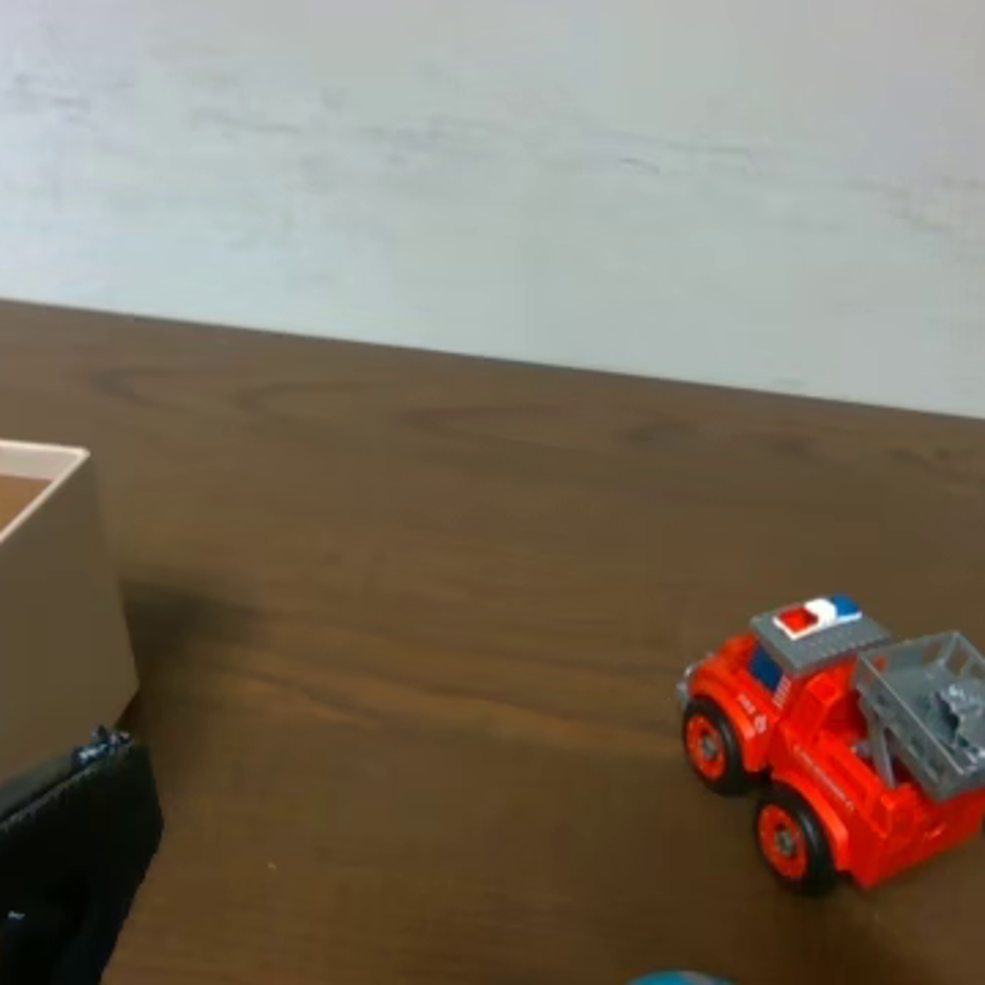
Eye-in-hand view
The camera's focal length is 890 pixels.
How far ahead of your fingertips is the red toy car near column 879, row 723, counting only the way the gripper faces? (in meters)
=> 0.129
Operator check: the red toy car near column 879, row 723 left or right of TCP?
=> right
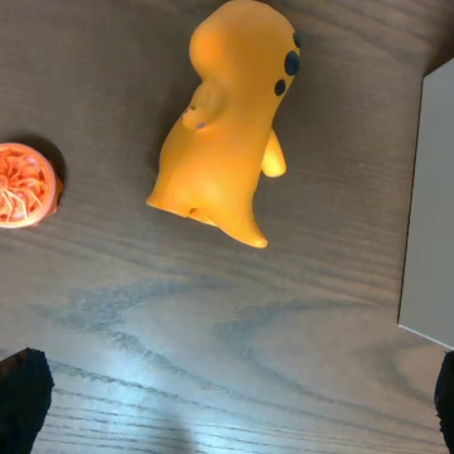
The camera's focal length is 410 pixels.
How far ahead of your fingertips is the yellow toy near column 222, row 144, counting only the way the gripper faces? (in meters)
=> 0.146
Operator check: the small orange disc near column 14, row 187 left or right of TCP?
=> left
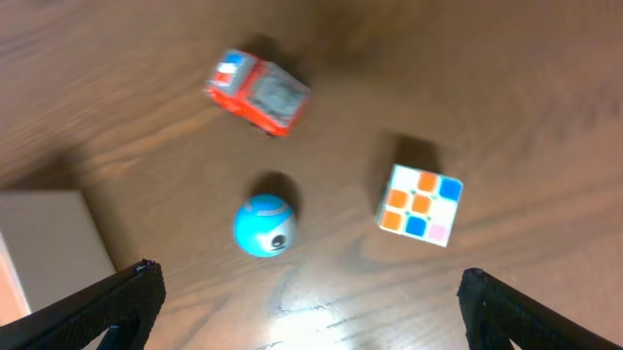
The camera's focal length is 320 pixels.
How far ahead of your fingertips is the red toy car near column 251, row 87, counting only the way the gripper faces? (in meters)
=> 0.204
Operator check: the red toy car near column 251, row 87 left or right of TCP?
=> left
